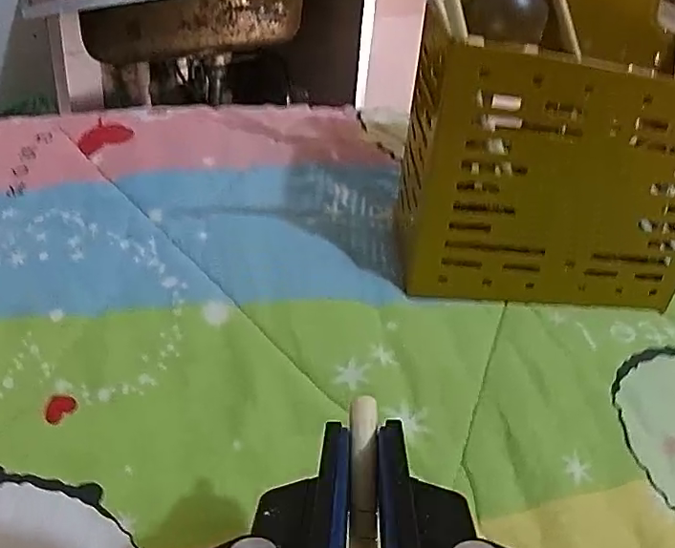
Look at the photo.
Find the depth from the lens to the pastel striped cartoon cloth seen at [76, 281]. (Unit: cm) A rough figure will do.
27 centimeters.

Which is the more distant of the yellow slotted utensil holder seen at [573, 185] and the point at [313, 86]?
The point at [313, 86].

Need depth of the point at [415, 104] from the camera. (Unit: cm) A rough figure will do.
29 centimeters.

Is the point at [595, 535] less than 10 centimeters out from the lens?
No.

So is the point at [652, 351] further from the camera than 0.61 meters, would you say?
No.

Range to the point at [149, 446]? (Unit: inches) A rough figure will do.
8 inches.

